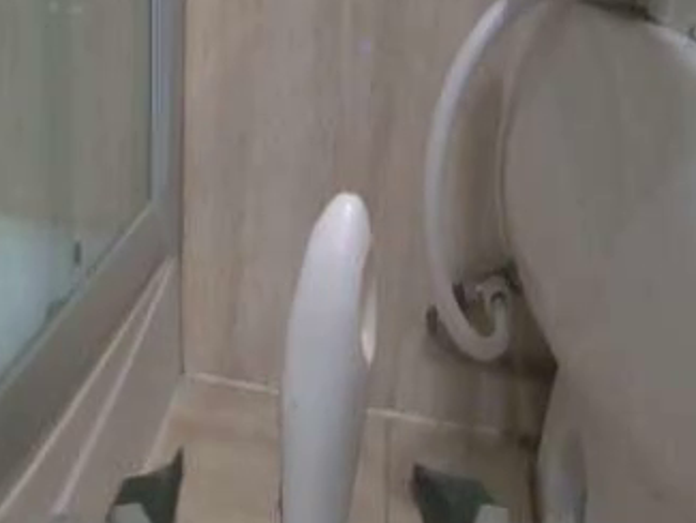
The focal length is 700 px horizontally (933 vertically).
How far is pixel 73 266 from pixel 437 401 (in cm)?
45.9

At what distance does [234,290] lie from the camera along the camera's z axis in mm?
740

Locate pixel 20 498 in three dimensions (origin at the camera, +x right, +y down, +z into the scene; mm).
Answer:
(-258, 138, 516)

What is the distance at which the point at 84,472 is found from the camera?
0.604 m

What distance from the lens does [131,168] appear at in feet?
2.325

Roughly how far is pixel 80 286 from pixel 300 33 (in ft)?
0.930

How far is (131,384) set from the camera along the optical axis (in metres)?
0.710

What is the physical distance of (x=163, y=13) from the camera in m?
0.685

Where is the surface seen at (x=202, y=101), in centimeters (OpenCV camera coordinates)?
(-15.3, -12.2, 70.2)

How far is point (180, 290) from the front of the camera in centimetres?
74.4

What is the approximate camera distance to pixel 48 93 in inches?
21.41

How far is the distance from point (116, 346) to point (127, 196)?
0.118 meters

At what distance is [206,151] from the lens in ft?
2.333

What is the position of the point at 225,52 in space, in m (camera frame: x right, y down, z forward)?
(-0.127, -0.158, 0.694)

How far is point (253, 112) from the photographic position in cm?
70.6

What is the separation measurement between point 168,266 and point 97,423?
147 mm
